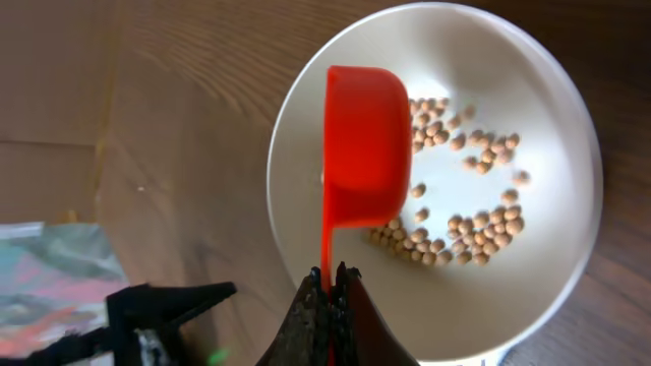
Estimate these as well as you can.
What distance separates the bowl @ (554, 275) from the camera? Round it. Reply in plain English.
Relative to the camera, the bowl @ (554, 275) sits at a depth of 12cm.
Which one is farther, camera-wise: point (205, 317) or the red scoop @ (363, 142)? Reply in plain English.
Between point (205, 317) and the red scoop @ (363, 142), the one lying at greater depth is point (205, 317).
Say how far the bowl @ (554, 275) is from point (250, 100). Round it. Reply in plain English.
The bowl @ (554, 275) and point (250, 100) are 35cm apart.
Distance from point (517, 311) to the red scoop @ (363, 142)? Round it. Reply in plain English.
As the crow flies, the red scoop @ (363, 142) to point (517, 311) is 10cm.
